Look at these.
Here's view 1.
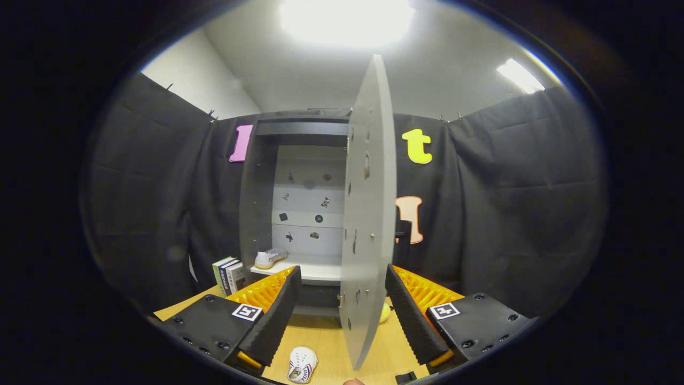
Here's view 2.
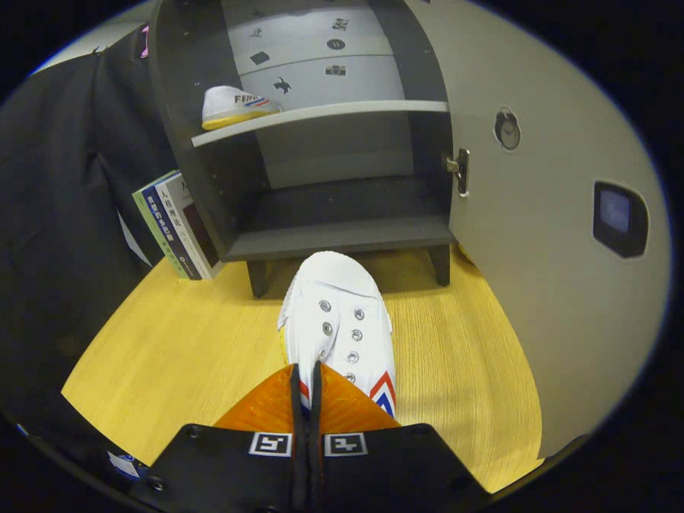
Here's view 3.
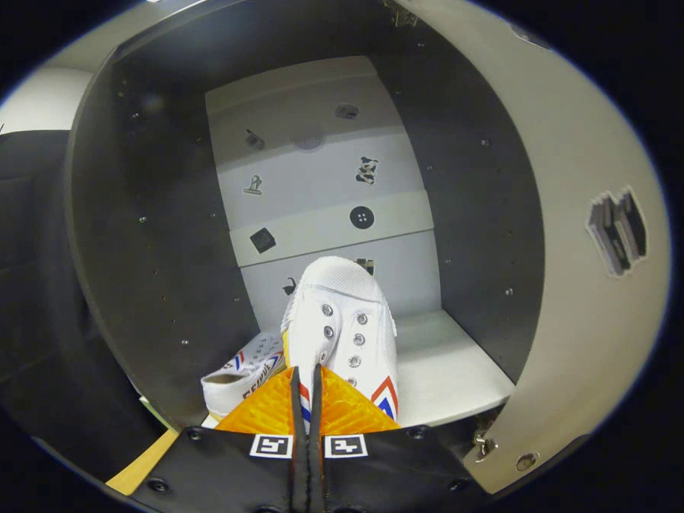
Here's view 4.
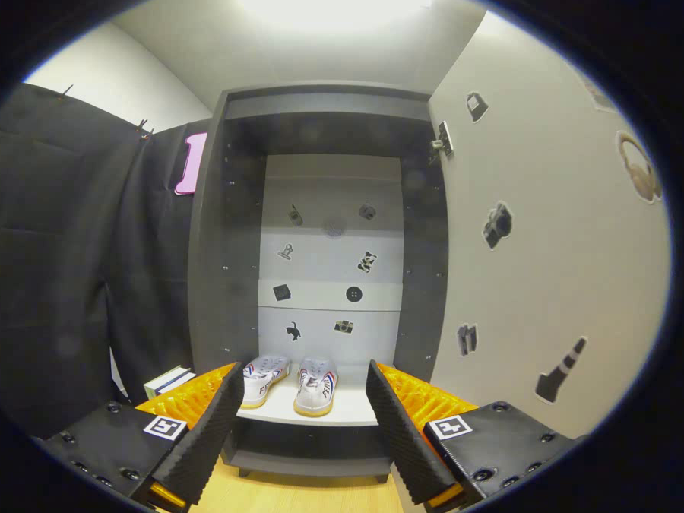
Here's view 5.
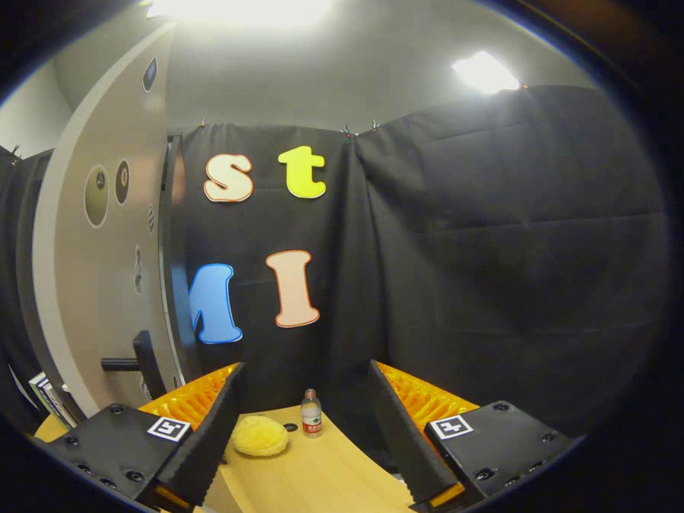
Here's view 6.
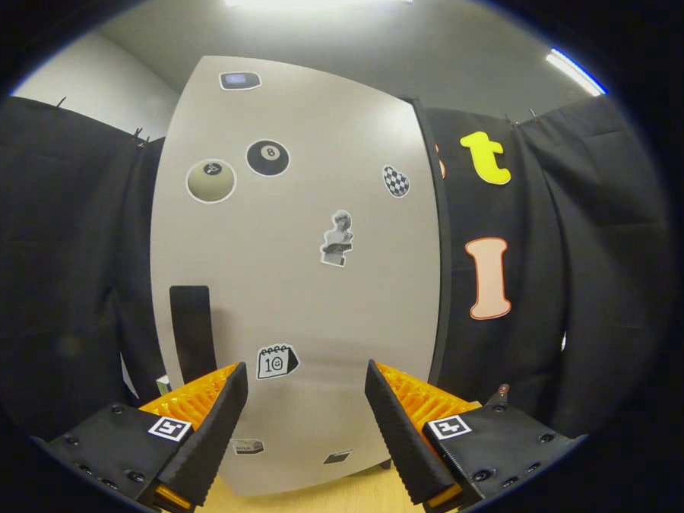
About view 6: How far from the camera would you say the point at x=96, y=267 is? 24.4 inches
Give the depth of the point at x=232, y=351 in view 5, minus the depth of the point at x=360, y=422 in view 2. 27.7 inches
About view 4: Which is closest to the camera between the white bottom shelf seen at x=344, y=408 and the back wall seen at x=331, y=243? the white bottom shelf
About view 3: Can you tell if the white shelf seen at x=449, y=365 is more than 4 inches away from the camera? yes
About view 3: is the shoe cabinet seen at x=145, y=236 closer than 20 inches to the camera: yes
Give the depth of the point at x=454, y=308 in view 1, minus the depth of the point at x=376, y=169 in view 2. -17.3 inches
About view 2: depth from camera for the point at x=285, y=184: 20.3 inches
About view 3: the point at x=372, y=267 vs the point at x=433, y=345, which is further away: the point at x=372, y=267
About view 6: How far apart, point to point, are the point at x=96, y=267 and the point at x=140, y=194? 16.1 inches
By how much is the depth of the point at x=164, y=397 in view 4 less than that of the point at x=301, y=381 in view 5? 31.7 inches
